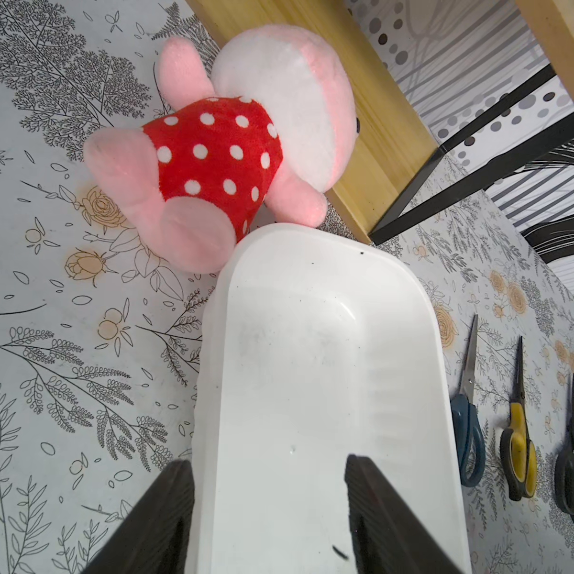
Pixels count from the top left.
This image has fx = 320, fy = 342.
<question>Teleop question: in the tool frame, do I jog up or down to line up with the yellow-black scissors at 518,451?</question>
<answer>down</answer>
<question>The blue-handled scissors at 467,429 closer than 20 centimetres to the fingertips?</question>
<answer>no</answer>
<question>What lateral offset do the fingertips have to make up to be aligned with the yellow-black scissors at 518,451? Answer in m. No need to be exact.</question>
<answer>right: 0.25 metres</answer>
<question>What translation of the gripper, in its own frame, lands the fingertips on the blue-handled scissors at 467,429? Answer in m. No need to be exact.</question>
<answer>right: 0.19 metres, down: 0.15 metres and forward: 0.15 metres</answer>
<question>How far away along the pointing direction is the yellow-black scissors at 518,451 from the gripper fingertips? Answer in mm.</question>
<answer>155 millimetres</answer>
